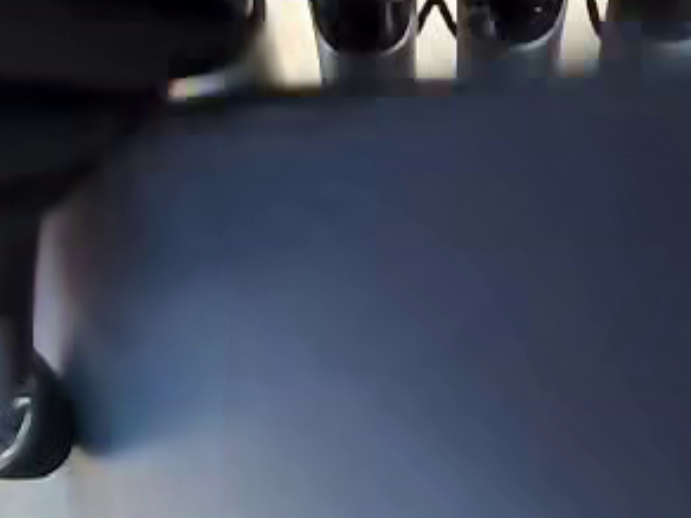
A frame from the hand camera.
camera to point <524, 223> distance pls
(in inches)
2.7 in
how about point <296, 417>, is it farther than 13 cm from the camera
no
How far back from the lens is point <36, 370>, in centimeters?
10.4 cm
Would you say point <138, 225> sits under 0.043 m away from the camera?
no
